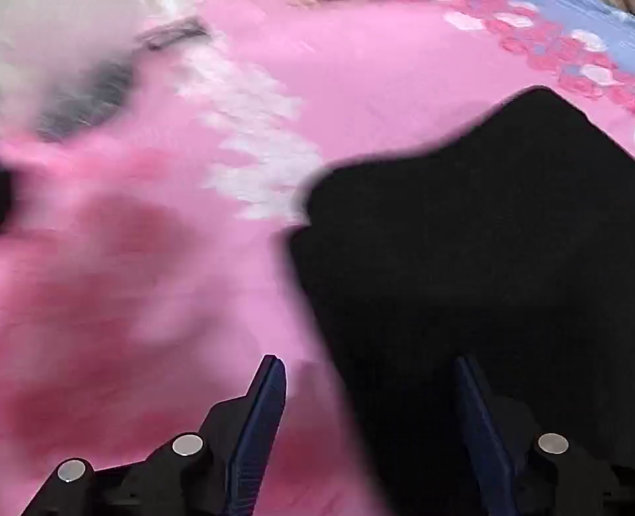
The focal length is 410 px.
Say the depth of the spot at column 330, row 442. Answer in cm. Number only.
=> 12.7
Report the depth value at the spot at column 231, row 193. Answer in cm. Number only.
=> 20.1
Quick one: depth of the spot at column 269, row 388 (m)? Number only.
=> 0.103
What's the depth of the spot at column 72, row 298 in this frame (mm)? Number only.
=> 174
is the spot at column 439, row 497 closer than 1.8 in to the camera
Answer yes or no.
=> no
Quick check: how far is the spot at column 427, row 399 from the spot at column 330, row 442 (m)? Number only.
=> 0.035
